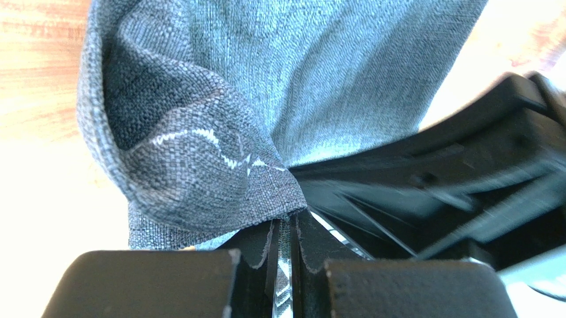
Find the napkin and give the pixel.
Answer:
[199, 165]

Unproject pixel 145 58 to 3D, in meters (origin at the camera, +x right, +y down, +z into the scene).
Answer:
(-0.047, -0.034, 0.094)

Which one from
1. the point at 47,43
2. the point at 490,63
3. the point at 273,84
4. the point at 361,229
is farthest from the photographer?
the point at 490,63

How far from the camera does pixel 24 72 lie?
90mm

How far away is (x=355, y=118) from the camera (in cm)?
18.6

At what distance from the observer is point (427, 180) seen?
0.381 ft

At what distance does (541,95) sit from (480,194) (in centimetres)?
4.2

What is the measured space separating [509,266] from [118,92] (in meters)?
0.156

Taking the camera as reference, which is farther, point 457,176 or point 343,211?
point 343,211

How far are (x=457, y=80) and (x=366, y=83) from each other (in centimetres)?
12.0

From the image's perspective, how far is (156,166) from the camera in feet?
0.288

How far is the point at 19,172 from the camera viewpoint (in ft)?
0.361

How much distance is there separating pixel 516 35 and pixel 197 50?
269 millimetres

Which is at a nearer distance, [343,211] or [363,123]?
[343,211]

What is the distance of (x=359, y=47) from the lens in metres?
0.149

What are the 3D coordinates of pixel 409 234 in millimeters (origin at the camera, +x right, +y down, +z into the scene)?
(60, 36, 140)

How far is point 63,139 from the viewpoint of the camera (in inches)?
4.33

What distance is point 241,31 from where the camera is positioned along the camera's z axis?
11.4 cm
